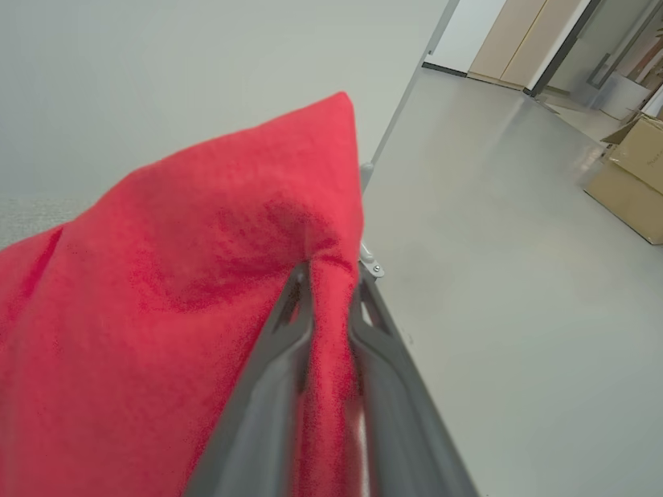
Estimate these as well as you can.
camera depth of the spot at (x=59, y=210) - 0.344 meters
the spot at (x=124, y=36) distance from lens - 0.499 meters
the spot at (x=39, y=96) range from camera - 0.495 meters
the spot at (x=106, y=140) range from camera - 0.574 meters
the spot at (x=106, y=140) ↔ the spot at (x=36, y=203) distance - 0.265 meters
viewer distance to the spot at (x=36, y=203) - 0.348 meters
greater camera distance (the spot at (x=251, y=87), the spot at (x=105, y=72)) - the spot at (x=251, y=87)
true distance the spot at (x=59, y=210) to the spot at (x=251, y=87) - 0.393 meters
